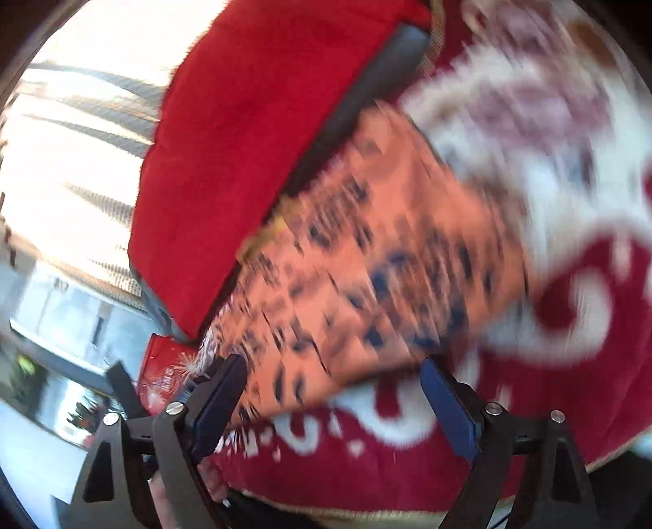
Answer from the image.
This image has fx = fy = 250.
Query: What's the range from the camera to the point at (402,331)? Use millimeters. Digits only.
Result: 121
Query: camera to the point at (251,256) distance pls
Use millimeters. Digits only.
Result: 374
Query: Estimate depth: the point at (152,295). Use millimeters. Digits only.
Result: 909
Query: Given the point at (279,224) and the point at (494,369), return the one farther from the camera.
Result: point at (279,224)
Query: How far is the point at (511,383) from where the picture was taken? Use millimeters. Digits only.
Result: 84
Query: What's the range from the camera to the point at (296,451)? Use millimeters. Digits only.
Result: 176
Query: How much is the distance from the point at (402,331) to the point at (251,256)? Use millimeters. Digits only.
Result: 305
